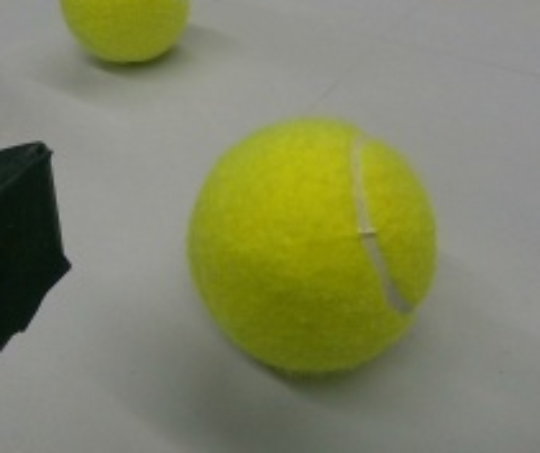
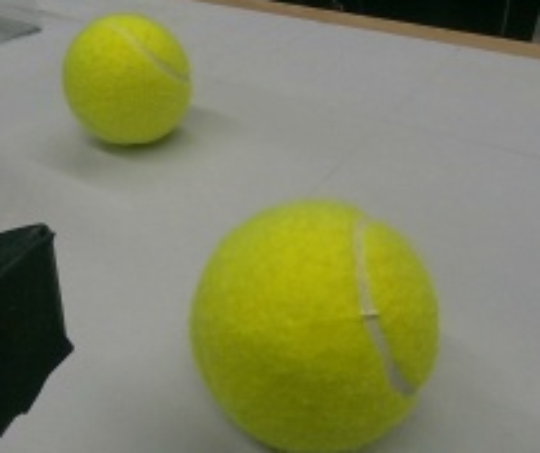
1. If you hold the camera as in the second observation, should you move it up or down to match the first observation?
down
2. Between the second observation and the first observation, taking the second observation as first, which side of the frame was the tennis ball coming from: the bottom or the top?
the bottom
